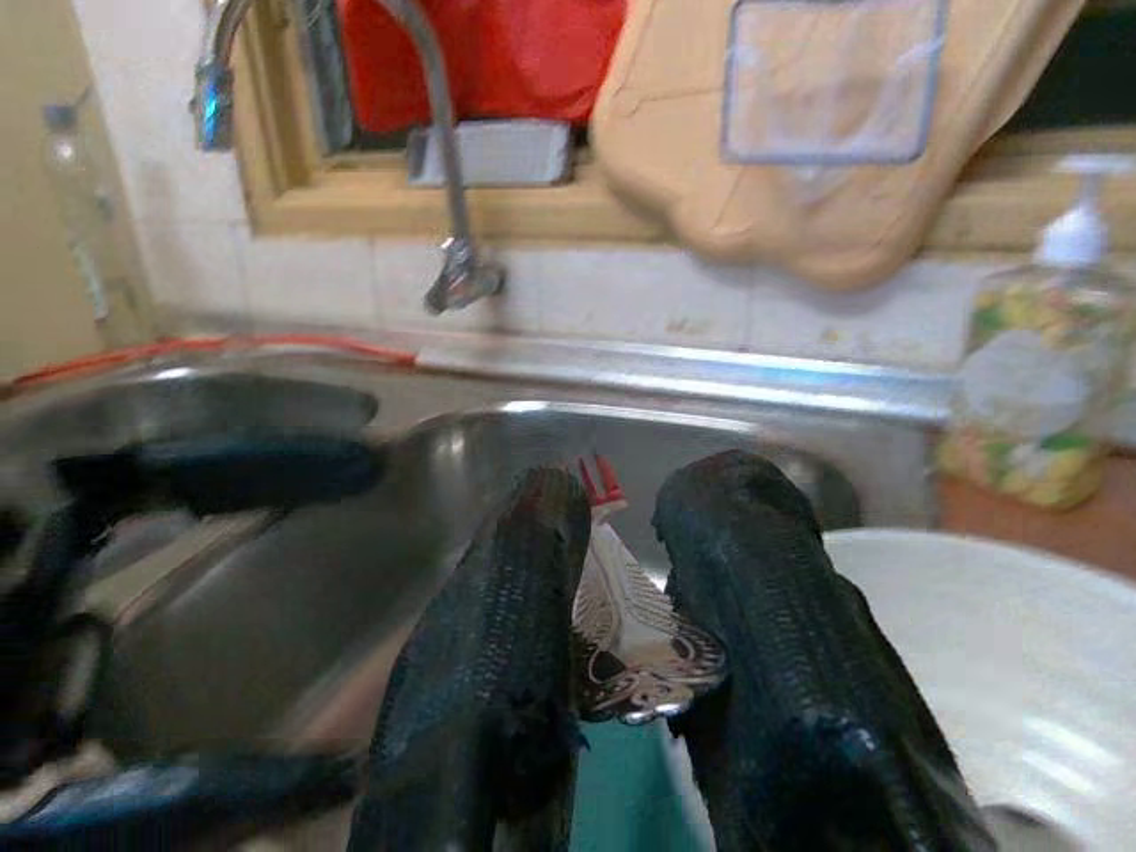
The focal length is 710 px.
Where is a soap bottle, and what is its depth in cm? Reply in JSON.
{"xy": [1042, 377], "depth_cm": 37.5}
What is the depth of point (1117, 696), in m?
0.20
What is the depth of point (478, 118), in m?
0.66
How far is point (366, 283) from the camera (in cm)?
73.2
